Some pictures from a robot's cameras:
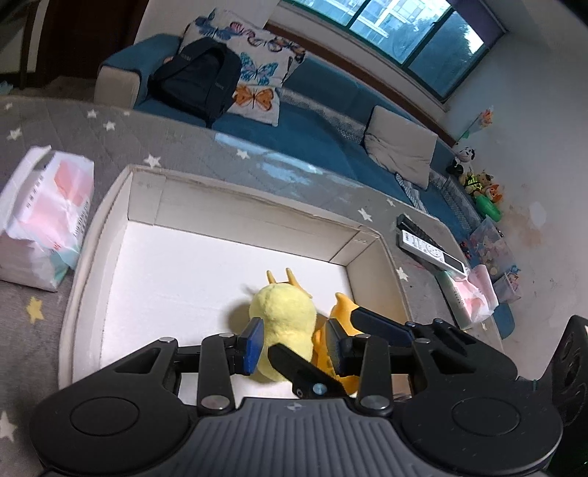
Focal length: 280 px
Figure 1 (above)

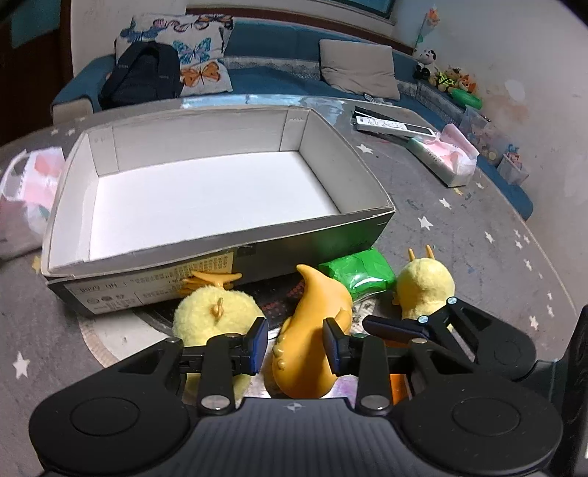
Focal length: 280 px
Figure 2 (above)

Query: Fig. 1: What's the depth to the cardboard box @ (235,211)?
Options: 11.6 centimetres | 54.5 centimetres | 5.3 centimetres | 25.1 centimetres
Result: 25.1 centimetres
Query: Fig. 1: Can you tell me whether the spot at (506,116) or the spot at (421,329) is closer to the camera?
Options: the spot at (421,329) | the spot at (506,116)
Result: the spot at (421,329)
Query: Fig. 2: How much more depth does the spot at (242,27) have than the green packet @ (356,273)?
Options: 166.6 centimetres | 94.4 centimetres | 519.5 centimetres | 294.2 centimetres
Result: 94.4 centimetres
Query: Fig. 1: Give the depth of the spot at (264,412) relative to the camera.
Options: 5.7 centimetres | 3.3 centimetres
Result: 5.7 centimetres
